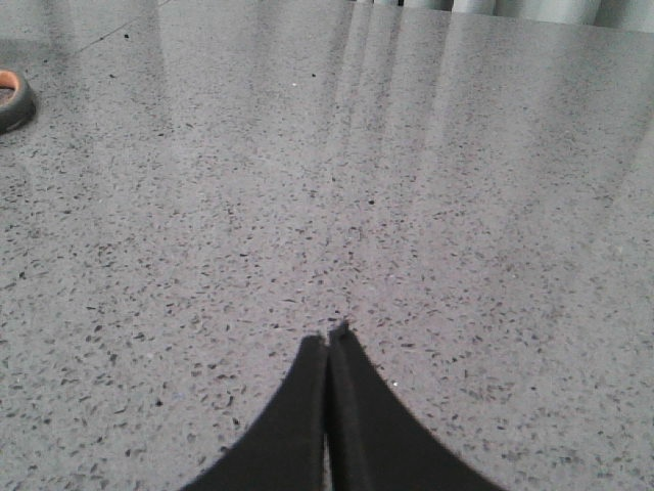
With depth held fixed, what translation aligns the gripper with the scissors at (12, 97)?
A. 7 inches left, 2 inches down B. 7 inches right, 2 inches down C. 7 inches right, 2 inches up D. 7 inches left, 2 inches up
D. 7 inches left, 2 inches up
how much further does the gripper need to advance to be level with the scissors at (12, 97)
A. 8 inches B. 16 inches
A. 8 inches
